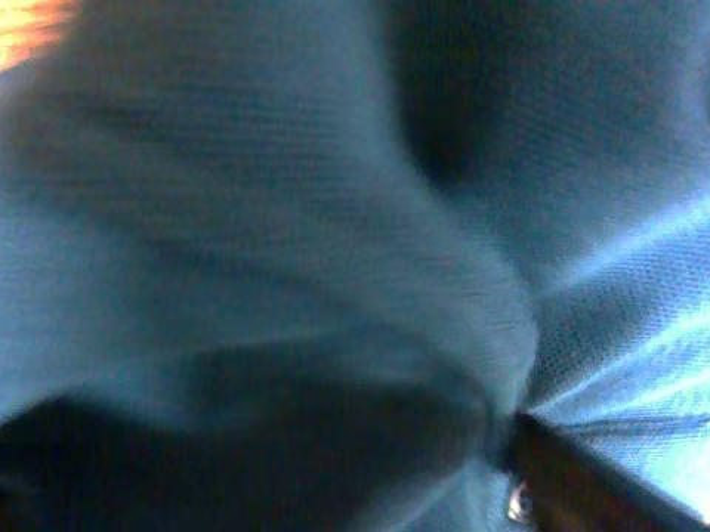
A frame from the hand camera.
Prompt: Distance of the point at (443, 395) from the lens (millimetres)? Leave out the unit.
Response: 100

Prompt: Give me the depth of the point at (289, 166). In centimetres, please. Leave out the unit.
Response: 8

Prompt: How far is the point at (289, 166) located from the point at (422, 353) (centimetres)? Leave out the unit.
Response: 5

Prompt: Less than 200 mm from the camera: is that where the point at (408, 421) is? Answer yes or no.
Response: yes

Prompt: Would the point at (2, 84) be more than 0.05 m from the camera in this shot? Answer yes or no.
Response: yes

